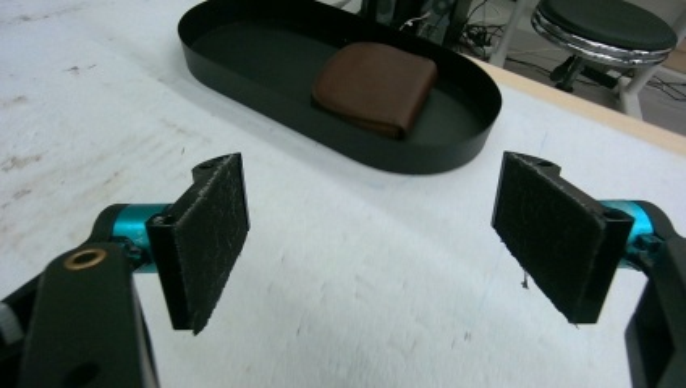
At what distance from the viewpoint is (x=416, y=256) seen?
0.206 meters

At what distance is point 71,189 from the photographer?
0.215 metres

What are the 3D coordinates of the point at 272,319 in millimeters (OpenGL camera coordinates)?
(-35, -62, -174)

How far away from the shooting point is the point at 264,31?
0.371m

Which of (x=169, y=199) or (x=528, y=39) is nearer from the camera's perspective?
(x=169, y=199)

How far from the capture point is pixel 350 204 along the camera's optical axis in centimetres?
22.7

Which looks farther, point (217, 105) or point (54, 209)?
point (217, 105)

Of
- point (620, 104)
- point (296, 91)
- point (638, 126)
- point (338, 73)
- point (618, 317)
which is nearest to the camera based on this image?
point (618, 317)

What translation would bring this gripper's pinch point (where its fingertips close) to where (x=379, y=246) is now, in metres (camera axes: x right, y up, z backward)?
(0.013, -0.025, -0.096)

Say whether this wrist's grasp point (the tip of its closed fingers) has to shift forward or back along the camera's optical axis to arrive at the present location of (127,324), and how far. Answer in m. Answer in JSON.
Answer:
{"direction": "back", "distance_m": 0.062}

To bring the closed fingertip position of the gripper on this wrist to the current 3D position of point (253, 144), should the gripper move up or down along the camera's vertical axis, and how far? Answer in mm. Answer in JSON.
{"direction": "up", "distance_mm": 42}

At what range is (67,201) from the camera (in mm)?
209

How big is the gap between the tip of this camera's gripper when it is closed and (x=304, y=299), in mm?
89

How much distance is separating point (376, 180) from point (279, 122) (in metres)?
0.091

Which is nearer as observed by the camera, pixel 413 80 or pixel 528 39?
pixel 413 80

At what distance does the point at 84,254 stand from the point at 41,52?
361mm

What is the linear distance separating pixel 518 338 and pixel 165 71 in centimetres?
33.3

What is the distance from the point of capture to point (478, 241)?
216mm

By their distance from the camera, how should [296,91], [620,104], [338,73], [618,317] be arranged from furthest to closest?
[620,104] → [296,91] → [338,73] → [618,317]

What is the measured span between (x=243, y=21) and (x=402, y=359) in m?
0.361

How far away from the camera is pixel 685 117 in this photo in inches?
61.66

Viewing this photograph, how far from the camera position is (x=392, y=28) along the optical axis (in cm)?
33.5

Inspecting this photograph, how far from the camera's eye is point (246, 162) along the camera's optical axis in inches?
9.61

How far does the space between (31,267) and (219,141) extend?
0.129 meters

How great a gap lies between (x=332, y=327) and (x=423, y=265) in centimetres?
6.3

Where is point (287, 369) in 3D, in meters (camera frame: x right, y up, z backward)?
(-0.025, -0.080, -0.159)

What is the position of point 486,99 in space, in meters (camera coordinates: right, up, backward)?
(0.120, 0.079, -0.294)
